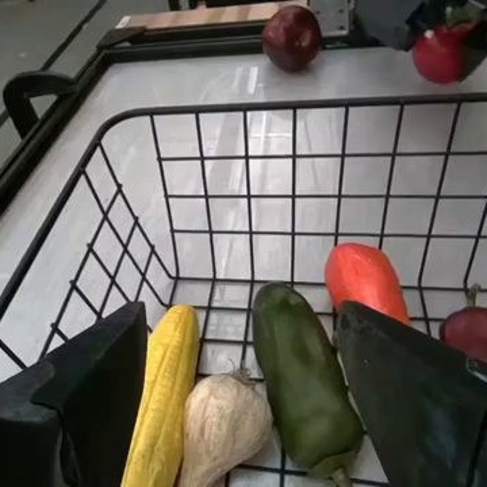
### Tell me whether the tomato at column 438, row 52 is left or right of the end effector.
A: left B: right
B

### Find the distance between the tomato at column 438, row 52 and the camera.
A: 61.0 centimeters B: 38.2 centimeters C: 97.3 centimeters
B

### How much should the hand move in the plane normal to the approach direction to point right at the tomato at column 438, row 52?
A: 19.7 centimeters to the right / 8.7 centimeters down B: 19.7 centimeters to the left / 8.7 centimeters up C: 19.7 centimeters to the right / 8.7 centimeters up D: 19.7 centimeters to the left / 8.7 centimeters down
C

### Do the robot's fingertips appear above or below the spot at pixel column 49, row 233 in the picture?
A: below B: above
A

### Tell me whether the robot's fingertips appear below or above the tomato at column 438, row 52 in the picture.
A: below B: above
A

